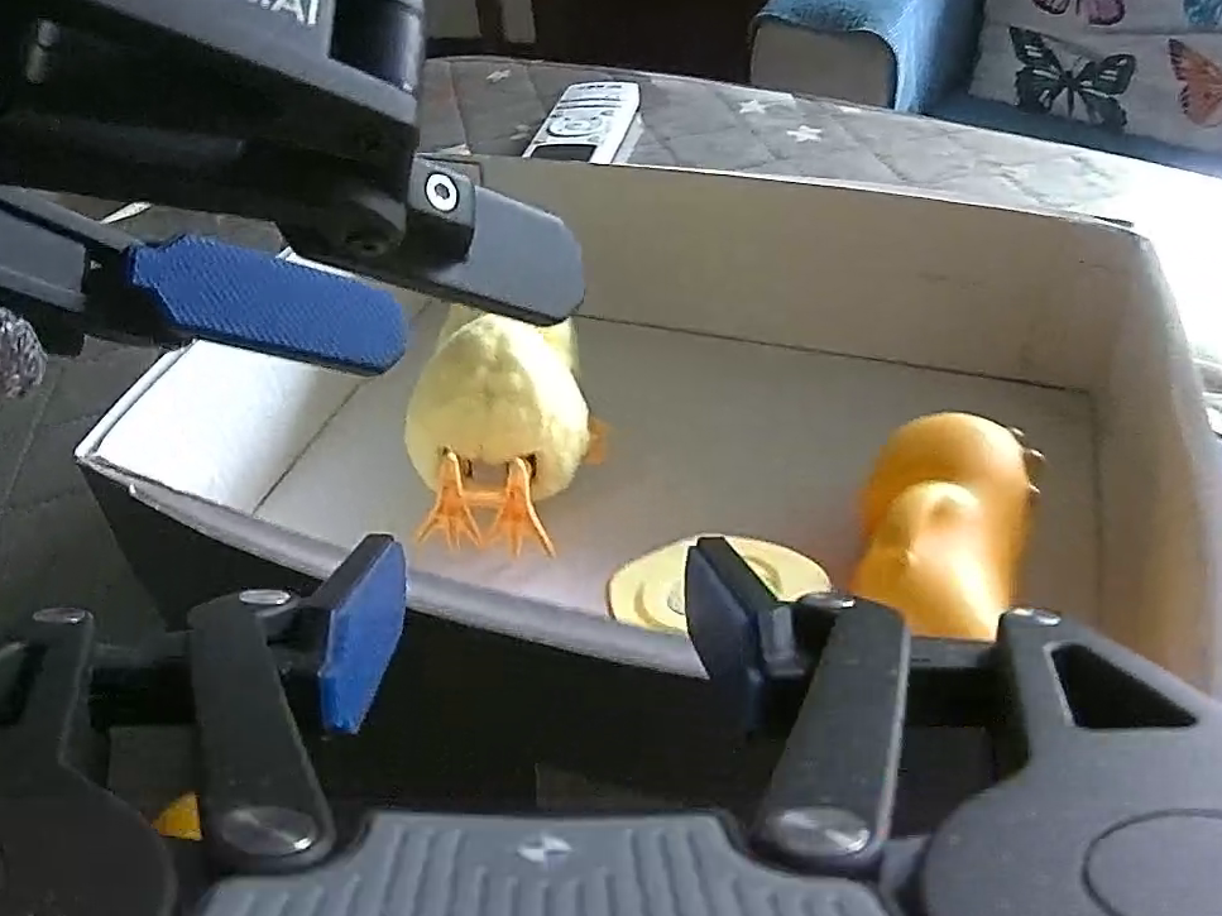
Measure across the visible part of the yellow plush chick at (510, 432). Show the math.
Real span ≈ 5.6 cm
Endpoints: (404, 418), (596, 444)
Span in the image = √((596 - 404)² + (444 - 418)²) = 194 px
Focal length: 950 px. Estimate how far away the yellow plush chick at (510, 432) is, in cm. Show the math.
Depth = focal length · real span / span in the image = 950 · 5.6 / 194 = 27.4 cm
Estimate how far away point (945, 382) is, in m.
0.311
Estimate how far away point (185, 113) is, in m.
0.088
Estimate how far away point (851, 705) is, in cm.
7.3
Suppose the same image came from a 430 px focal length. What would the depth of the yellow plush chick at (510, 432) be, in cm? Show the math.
Depth = focal length · real span / span in the image = 430 · 5.6 / 194 = 12.4 cm
